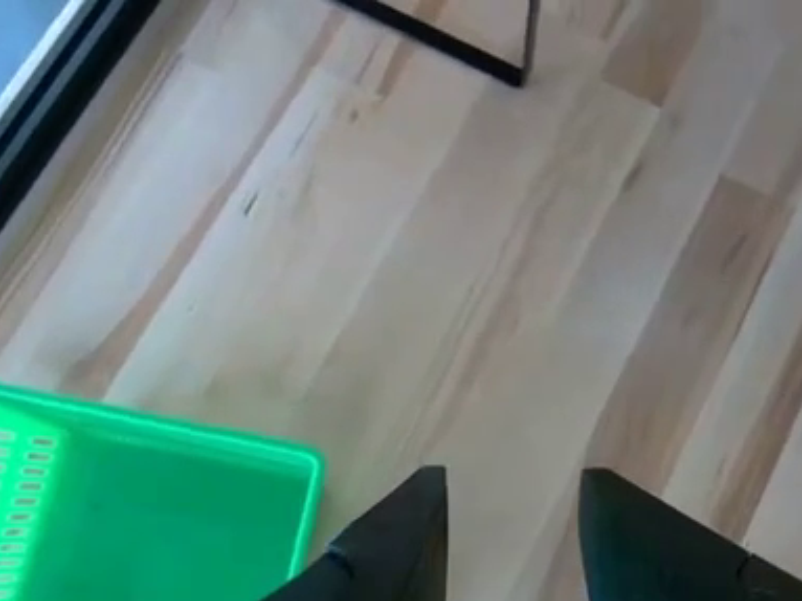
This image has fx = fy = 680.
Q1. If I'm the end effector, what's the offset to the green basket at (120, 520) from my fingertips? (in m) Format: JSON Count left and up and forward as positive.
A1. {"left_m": 0.176, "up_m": -0.117, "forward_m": 0.185}

